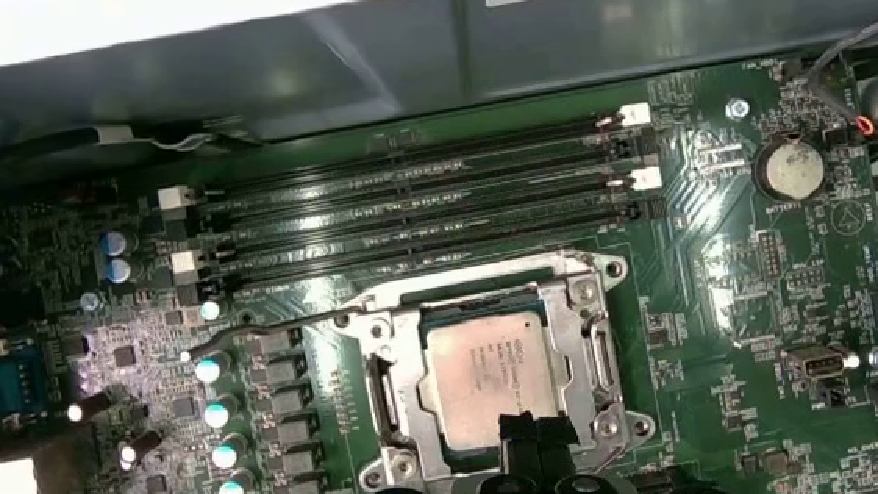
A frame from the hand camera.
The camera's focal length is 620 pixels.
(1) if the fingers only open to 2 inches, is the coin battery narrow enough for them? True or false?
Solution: true
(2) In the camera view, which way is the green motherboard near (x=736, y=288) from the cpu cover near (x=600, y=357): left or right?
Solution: right
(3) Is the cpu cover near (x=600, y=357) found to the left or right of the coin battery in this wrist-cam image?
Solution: left
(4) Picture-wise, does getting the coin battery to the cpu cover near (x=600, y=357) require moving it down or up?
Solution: down
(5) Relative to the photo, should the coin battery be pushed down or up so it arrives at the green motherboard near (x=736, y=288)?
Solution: down
